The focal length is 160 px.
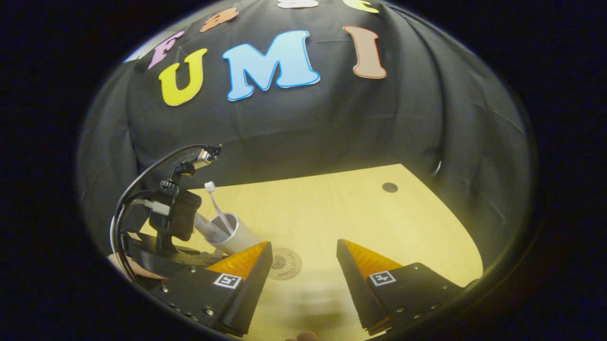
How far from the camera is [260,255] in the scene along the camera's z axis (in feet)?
0.369

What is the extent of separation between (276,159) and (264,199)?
0.198 m

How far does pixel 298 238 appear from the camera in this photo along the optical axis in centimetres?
33.7

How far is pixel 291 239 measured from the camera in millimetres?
337

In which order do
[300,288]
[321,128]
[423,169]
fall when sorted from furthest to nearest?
[423,169] > [321,128] > [300,288]

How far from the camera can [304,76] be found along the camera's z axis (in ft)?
1.369

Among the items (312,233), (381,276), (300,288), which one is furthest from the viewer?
(312,233)

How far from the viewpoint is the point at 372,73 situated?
1.287 feet

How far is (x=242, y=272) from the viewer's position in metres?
0.082

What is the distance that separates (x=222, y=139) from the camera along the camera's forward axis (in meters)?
0.564

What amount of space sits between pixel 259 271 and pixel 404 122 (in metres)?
0.673

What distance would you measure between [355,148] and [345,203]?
0.264 meters

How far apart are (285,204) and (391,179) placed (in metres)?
0.384

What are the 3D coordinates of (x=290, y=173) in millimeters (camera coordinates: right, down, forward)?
(-54, -6, 629)

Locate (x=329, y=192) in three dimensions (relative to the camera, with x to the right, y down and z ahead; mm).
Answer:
(82, 64, 480)

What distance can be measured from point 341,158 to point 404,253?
0.442 metres

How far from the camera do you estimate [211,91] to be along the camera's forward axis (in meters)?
0.454

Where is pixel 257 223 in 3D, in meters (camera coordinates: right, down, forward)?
(-0.130, 0.154, 0.393)

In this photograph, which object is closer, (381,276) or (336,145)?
(381,276)

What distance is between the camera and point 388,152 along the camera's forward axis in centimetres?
56.6

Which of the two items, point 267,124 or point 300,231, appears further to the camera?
point 267,124

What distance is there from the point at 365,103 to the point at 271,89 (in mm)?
340

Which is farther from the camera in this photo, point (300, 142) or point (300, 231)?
point (300, 142)
